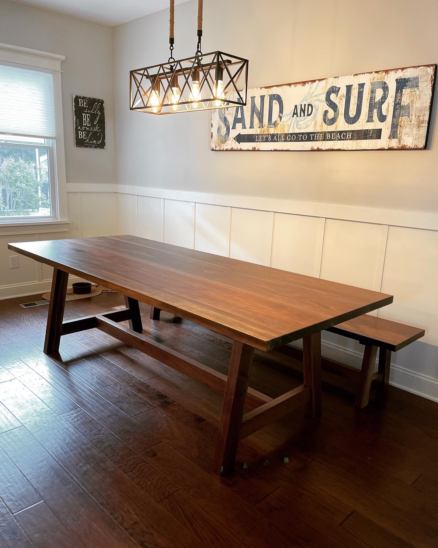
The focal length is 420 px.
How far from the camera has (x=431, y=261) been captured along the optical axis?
2.46 m

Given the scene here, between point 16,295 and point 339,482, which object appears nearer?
point 339,482

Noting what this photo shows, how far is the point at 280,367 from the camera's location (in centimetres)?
293

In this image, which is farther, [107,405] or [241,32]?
[241,32]

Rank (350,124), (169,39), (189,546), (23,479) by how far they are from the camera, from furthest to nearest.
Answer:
(350,124) > (169,39) > (23,479) > (189,546)

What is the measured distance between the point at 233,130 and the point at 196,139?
514 mm

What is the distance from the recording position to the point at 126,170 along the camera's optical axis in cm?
471

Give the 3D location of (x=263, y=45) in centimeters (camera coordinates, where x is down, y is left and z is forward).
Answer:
(-171, -34, 315)

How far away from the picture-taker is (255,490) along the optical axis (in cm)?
176

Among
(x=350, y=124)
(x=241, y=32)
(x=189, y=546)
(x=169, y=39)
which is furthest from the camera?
(x=241, y=32)

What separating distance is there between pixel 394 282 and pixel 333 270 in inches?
16.9

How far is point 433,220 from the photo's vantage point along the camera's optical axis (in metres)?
2.41

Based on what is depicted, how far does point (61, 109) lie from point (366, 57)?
3014mm

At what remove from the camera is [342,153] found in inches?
110

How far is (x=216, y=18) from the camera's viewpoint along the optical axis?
11.3ft

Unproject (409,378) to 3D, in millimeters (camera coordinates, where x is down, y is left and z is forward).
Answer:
(663, -1204, 2670)

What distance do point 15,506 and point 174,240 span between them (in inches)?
114

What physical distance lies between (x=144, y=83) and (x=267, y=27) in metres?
1.64

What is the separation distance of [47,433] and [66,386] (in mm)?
480

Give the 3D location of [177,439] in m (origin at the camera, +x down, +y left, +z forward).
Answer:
(0.81, 0.20, 2.06)

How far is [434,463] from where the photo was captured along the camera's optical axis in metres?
1.99

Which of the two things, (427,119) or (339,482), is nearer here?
(339,482)

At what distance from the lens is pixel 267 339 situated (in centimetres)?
140
